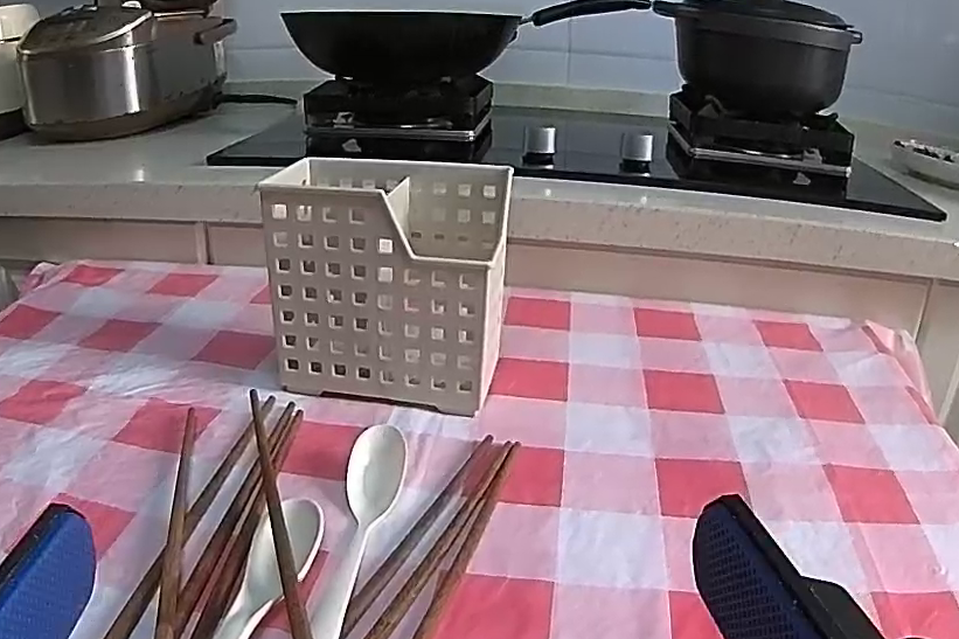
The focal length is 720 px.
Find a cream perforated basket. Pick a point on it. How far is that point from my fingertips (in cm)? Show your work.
Where the fingertips would meet: at (402, 509), depth ≈ 12.9 cm
Cream perforated basket: at (388, 257), depth ≈ 43.1 cm
Ahead = object depth − fingertip depth = 43.1 − 12.9 = 30.2 cm
Right of the fingertips ≈ -0.6 cm
Down from the fingertips ≈ -6.8 cm
Total distance = √(ahead² + right² + down²) = √(30.2² + (-0.6)² + (-6.8)²) = 31.0 cm
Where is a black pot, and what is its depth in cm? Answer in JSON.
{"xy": [771, 56], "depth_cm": 69.5}
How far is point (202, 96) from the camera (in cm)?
104.6
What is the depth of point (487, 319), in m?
0.435
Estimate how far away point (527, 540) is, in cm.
35.4
